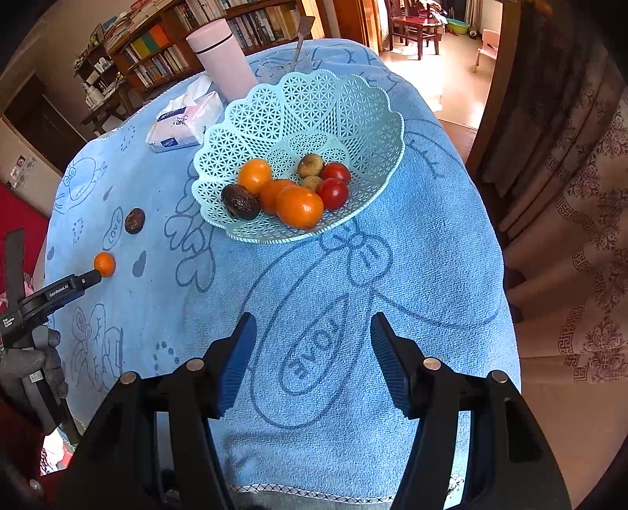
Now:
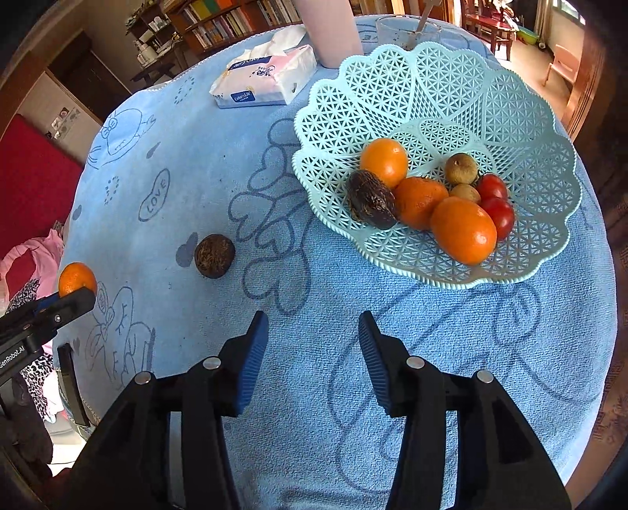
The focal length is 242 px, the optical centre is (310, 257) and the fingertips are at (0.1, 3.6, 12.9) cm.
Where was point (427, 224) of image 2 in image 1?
[275, 209]
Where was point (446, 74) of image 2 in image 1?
[307, 94]
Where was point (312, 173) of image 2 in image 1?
[206, 193]
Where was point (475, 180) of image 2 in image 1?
[322, 170]
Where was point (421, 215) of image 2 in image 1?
[273, 204]
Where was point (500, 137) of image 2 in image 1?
[352, 131]
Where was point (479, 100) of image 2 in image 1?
[334, 107]
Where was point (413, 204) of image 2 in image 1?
[268, 199]
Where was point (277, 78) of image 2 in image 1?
[189, 126]
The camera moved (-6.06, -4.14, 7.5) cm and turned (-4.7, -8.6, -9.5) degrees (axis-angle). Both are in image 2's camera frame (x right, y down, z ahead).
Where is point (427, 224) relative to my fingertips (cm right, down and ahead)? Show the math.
In image 1: (275, 209)
Lens distortion: too large to triangulate
Depth ≈ 13.8 cm
Right of the camera ≈ 7.3 cm
Down from the camera ≈ -2.1 cm
From the fingertips = (right, down, depth) - fingertips = (7.3, -2.1, 13.8) - (0.1, 3.6, 12.9) = (7.2, -5.7, 0.9) cm
Is that point where the fingertips would close? no
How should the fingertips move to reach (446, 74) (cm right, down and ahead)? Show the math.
In image 1: (307, 94)
Lens distortion: too large to triangulate
Depth ≈ 14.9 cm
Right of the camera ≈ 12.6 cm
Down from the camera ≈ -17.0 cm
From the fingertips = (right, down, depth) - fingertips = (12.6, -17.0, 14.9) - (0.1, 3.6, 12.9) = (12.5, -20.6, 2.0) cm
Is that point where the fingertips would close? no
